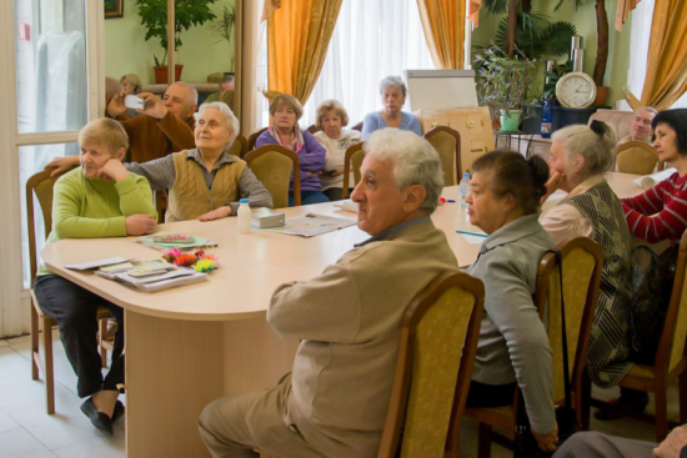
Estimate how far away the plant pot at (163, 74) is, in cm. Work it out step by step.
Opposite edges: (153, 69), (183, 67)
Real span ≈ 19.2 cm
Span in pixels = sqrt((183 - 153)^2 + (69 - 67)^2) = 30 px
Focal length ≈ 750 px
Distance = focal length * real span / span in pixels = 750 * 19.2 / 30 = 480.0 cm
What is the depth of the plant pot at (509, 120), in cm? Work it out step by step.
Opposite edges: (511, 109), (511, 132)
Real span ≈ 22.6 cm
Span in pixels = 132 - 109 = 23 px
Distance = focal length * real span / span in pixels = 750 * 22.6 / 23 = 737.0 cm
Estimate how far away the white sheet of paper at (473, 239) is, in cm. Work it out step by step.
Opposite edges: (460, 235), (486, 235)
Real span ≈ 11.2 cm
Span in pixels = 486 - 460 = 26 px
Distance = focal length * real span / span in pixels = 750 * 11.2 / 26 = 323.1 cm
